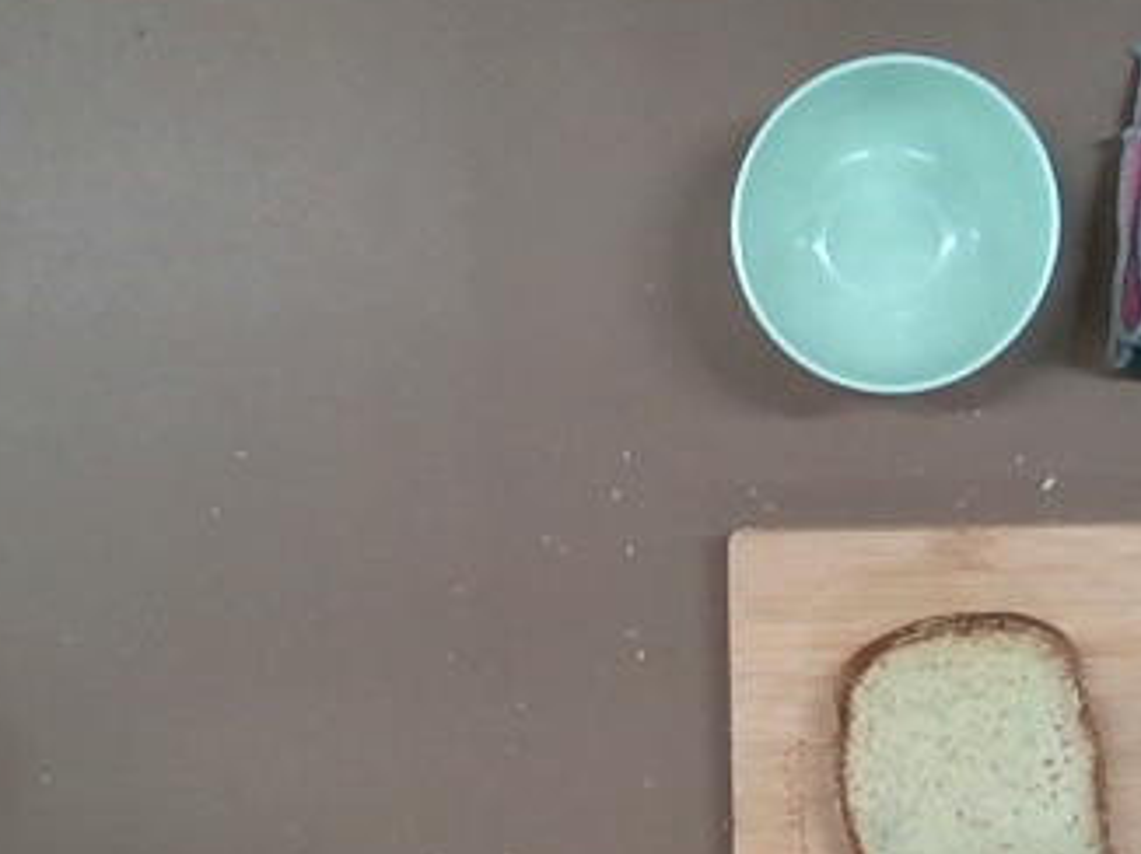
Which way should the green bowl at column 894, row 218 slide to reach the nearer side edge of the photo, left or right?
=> right
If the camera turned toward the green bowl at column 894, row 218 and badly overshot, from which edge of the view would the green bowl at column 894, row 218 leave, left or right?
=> left
